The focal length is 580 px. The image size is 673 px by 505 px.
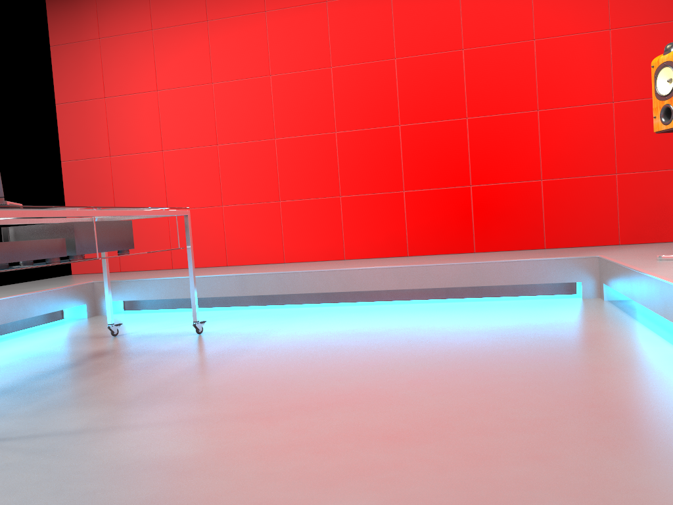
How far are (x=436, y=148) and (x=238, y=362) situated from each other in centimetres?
257

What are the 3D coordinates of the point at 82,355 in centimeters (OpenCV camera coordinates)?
(-123, 50, 283)

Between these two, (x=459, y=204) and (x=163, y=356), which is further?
(x=459, y=204)

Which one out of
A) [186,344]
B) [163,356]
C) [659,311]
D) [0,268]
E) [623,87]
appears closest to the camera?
[0,268]

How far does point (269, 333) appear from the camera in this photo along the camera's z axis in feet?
10.0

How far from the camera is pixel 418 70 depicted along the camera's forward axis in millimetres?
4365

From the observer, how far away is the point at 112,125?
4988 mm

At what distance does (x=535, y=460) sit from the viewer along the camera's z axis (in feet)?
4.26

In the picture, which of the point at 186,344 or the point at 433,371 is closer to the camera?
the point at 433,371

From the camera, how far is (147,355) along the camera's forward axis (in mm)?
2722

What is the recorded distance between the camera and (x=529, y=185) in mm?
4239

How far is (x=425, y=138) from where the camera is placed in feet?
14.4

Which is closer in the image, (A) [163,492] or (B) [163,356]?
(A) [163,492]

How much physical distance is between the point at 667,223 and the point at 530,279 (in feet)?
4.25

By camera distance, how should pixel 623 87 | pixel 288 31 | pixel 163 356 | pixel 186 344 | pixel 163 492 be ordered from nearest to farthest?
pixel 163 492
pixel 163 356
pixel 186 344
pixel 623 87
pixel 288 31

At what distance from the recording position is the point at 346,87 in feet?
14.8

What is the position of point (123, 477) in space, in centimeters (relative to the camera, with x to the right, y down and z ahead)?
(-50, 53, 136)

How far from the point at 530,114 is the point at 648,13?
3.27ft

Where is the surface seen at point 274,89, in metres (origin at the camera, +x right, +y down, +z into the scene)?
(-0.49, -1.29, 4.63)

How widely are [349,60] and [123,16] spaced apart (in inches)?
78.7

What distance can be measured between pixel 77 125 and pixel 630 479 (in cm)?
507

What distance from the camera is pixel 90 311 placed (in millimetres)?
4171

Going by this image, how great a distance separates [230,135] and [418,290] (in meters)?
2.05
